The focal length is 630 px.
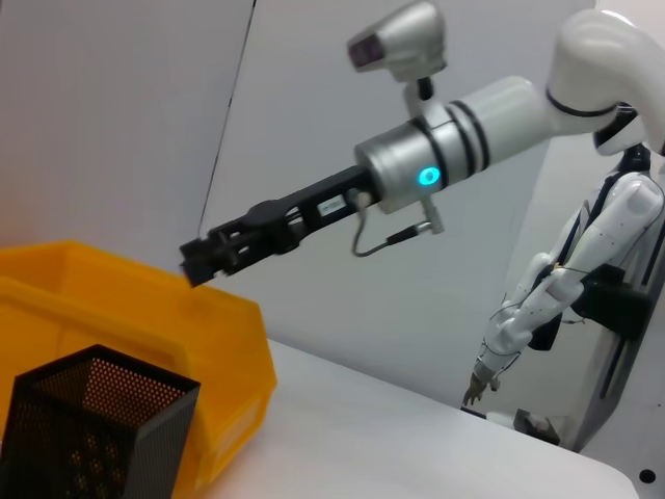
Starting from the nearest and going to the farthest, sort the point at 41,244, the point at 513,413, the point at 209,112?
the point at 41,244 → the point at 209,112 → the point at 513,413

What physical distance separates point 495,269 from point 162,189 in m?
0.41

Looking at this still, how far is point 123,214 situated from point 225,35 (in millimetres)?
258

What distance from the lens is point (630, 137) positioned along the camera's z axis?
1.86 metres

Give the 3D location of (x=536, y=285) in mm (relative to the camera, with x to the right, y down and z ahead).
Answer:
(671, 105, 2024)

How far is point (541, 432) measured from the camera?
2.03 metres

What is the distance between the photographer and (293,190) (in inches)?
32.26

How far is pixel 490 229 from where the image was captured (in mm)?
769

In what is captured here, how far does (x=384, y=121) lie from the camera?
78.5 cm

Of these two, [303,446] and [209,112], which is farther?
[209,112]

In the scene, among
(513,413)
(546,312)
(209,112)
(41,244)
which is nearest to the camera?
(41,244)

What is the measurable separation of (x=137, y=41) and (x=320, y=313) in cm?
39.8

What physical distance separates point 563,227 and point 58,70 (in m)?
2.11

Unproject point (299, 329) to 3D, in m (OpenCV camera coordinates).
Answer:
(-0.034, 0.101, 0.835)

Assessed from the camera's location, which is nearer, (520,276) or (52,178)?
(52,178)

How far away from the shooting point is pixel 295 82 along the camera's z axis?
80.3 centimetres

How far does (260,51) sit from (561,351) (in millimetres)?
1764

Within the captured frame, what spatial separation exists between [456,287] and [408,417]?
0.587ft

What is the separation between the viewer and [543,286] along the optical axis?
1.80 meters

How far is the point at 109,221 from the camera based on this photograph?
646mm

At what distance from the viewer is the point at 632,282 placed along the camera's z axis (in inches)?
74.94

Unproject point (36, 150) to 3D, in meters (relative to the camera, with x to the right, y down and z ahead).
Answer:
(-0.233, -0.083, 0.515)
